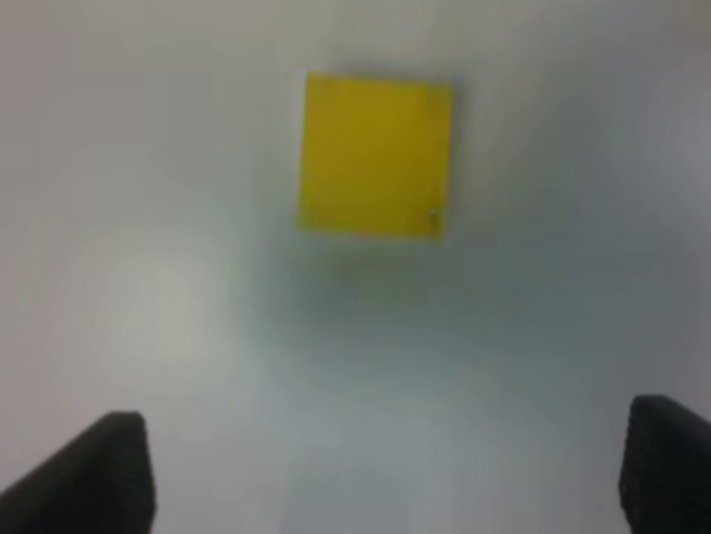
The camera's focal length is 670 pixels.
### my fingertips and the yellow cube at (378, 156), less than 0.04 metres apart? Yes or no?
no

